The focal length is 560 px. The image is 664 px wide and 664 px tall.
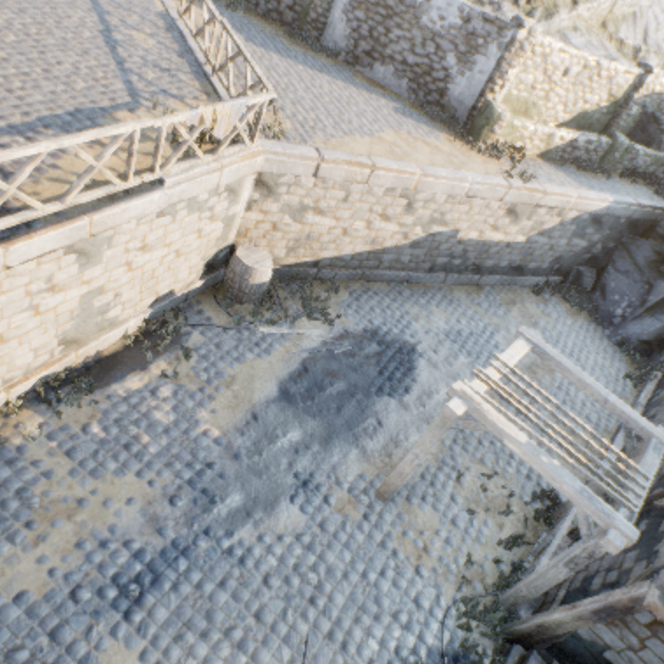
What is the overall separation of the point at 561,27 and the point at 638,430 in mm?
18550

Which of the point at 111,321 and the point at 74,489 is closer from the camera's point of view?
the point at 74,489

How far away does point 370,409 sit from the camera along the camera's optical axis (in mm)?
12368

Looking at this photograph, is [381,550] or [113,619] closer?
[113,619]

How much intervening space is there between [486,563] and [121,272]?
8600 mm

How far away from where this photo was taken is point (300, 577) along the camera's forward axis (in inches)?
350

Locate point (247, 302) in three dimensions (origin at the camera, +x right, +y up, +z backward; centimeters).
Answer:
(-205, 67, -1325)

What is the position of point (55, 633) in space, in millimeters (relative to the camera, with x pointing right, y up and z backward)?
(-3661, -3982, -6956)

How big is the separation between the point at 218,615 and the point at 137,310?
6075 mm

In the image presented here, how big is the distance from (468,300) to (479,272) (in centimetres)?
126

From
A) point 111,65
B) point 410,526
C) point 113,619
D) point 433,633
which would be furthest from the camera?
point 111,65

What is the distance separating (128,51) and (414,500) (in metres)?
11.9

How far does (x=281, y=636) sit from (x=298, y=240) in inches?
356

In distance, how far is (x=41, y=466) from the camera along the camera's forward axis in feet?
27.9

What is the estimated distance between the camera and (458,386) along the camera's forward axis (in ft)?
29.3

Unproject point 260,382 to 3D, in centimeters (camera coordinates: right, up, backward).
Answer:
(-155, -110, -1166)

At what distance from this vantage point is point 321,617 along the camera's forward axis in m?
8.53

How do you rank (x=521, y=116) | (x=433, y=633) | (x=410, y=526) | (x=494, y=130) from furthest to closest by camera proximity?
1. (x=521, y=116)
2. (x=494, y=130)
3. (x=410, y=526)
4. (x=433, y=633)

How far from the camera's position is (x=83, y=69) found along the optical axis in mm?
11607

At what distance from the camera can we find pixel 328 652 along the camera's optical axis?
26.9 ft

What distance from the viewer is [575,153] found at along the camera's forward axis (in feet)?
65.2

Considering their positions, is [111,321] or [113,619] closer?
[113,619]

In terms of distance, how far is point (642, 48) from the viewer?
83.3ft
